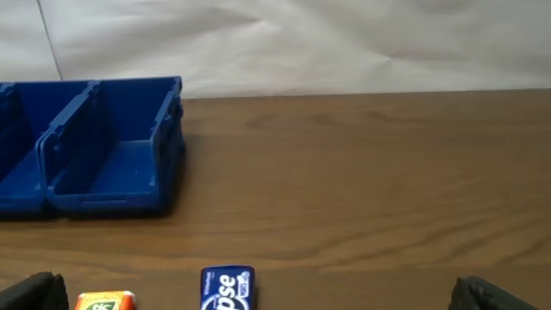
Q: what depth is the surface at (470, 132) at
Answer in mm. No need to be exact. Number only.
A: 512
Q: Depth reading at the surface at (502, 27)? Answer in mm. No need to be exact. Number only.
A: 566
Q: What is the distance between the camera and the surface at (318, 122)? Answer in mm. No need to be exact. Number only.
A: 538
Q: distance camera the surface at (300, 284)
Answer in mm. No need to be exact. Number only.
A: 312
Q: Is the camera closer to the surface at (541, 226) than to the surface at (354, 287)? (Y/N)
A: N
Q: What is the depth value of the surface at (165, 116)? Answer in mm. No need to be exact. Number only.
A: 382
